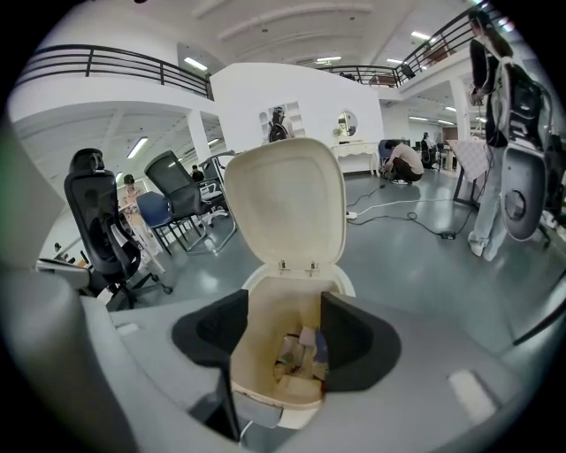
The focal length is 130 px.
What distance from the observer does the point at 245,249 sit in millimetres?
1146

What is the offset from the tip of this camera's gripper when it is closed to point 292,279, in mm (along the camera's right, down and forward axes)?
(27, 62, 169)

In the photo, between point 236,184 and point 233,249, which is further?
point 233,249

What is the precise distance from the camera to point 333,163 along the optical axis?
15.6 centimetres

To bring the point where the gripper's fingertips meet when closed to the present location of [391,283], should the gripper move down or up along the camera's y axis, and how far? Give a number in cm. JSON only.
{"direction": "down", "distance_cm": 24.5}

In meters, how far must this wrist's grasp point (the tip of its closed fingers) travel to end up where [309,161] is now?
0.16

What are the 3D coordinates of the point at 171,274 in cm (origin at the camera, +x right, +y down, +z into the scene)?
(-106.9, 47.1, 101.8)

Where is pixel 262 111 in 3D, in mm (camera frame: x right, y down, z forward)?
(-480, -2655, 2528)

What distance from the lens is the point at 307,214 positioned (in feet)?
0.70

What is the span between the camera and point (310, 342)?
1.125 feet

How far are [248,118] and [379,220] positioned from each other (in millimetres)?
3482

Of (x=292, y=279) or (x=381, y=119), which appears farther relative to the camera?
(x=381, y=119)

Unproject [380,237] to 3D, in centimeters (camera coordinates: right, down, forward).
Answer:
(72.7, 9.0, 86.6)

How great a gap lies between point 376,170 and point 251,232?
341.3 centimetres

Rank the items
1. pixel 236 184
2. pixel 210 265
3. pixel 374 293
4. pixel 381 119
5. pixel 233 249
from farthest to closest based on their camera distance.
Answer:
pixel 381 119
pixel 233 249
pixel 210 265
pixel 374 293
pixel 236 184

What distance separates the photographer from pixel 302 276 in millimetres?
268

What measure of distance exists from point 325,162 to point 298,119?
330.2 cm

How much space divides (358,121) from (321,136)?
958 millimetres

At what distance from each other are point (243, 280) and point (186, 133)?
5.16 m

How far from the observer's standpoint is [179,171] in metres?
0.89

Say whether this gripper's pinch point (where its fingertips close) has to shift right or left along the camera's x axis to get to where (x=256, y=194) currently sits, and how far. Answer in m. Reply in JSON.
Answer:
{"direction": "left", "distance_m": 0.036}

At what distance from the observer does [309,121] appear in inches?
99.03

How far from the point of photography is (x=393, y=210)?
1156 millimetres

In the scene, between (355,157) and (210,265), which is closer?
(210,265)

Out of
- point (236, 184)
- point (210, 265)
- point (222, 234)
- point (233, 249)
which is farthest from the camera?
point (222, 234)

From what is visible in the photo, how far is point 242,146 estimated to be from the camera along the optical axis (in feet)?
10.00

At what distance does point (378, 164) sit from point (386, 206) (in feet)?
6.23
